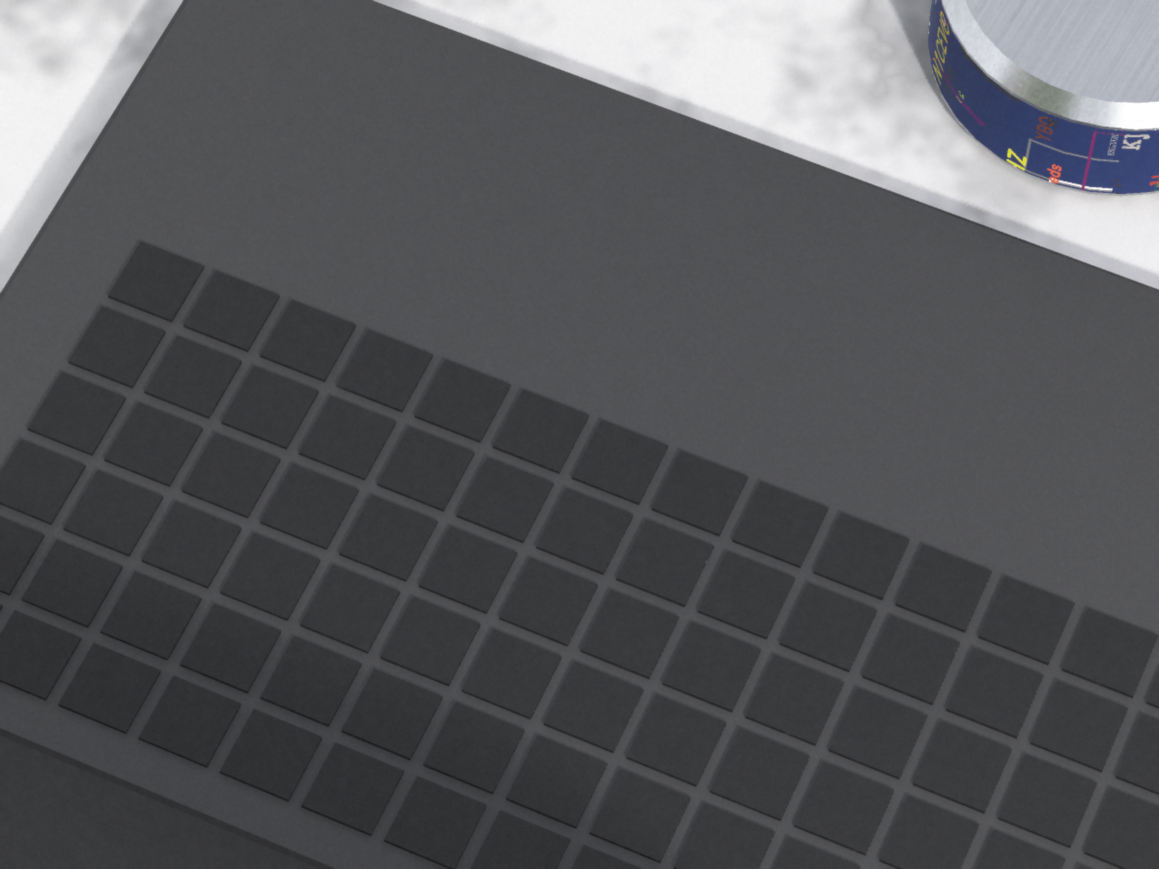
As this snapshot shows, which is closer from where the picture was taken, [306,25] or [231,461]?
[231,461]

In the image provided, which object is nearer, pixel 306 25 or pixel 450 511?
pixel 450 511

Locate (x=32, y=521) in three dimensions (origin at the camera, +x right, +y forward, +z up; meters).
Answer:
(-0.119, 0.824, -0.019)

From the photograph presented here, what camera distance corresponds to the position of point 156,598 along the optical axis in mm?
813

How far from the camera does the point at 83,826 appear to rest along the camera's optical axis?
28.75 inches

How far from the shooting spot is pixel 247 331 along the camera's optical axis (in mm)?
848

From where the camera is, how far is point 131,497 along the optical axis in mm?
826

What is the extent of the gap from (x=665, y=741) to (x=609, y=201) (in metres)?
0.138

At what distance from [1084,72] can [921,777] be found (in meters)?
0.172

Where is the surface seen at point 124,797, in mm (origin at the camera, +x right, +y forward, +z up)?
(-93, 773, -74)

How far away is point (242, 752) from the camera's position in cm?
79.5

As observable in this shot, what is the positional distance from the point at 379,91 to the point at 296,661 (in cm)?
15.0

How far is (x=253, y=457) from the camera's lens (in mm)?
831

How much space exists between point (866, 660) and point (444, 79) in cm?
17.7

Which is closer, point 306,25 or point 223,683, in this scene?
point 223,683

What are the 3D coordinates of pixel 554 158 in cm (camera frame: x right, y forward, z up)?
(-0.6, 87.4, 6.3)

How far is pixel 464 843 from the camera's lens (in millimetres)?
785

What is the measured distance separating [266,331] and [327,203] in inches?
1.45

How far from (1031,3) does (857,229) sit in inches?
2.59

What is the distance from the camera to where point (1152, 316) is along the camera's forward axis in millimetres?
853

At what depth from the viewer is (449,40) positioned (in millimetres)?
891
